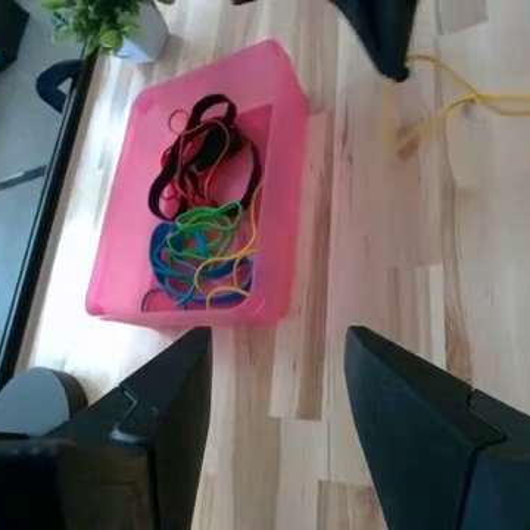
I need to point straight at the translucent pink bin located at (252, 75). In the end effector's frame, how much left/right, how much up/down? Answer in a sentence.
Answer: It's 0.004 m to the left and 0.075 m up.
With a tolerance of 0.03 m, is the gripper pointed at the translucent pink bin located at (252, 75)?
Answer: no
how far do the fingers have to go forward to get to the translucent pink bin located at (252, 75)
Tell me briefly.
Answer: 0.409 m ahead.
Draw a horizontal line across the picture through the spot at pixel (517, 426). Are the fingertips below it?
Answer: No.
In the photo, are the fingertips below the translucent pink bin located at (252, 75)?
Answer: Yes.
